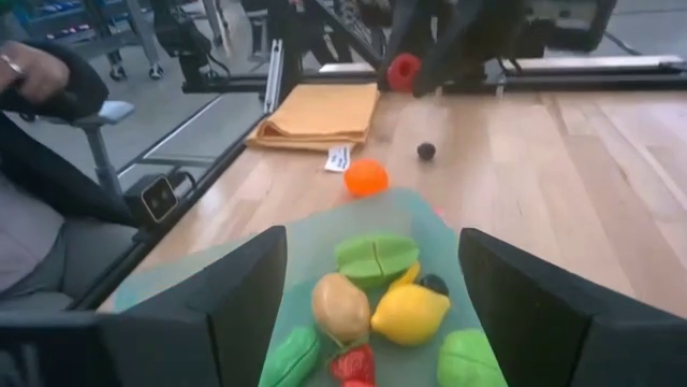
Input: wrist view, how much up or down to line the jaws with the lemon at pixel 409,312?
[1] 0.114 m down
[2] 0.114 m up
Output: 1
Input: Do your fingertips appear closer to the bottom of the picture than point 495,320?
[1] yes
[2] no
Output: 2
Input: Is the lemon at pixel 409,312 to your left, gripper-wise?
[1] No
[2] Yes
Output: 1
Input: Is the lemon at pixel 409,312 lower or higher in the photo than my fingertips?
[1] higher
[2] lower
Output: 2
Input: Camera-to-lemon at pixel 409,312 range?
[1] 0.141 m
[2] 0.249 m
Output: 2
